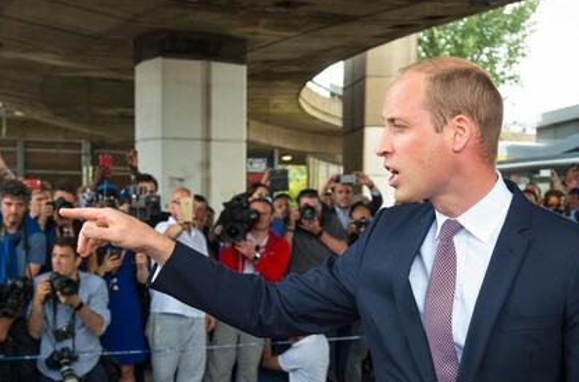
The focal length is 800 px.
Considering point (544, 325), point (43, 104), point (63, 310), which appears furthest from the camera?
point (43, 104)

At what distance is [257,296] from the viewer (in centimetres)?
247

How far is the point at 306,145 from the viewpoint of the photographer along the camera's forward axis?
1796 inches

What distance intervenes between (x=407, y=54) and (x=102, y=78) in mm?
9626

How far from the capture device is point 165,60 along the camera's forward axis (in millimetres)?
16471

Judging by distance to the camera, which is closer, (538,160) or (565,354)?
(565,354)

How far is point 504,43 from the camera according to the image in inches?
1944

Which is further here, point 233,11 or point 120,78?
point 120,78

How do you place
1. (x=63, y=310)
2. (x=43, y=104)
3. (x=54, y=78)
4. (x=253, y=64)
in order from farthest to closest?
1. (x=43, y=104)
2. (x=54, y=78)
3. (x=253, y=64)
4. (x=63, y=310)

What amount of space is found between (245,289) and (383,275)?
441mm

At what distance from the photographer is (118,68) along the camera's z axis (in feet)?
71.3

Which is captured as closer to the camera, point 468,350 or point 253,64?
point 468,350

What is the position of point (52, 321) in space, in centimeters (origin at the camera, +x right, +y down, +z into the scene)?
(-207, 114, 692)

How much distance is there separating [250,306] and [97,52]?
17.5 meters

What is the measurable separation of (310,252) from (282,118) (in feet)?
95.2

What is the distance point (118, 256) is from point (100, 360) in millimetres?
957

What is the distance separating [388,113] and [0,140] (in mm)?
17879

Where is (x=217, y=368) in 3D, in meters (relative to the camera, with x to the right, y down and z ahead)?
(-0.72, 1.78, 7.98)

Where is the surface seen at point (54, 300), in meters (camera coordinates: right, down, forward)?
(-2.05, 0.96, 6.92)

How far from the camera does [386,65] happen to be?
2242 cm

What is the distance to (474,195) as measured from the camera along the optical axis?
2.23 m

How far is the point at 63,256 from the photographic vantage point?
22.2 ft

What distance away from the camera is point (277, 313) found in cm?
249
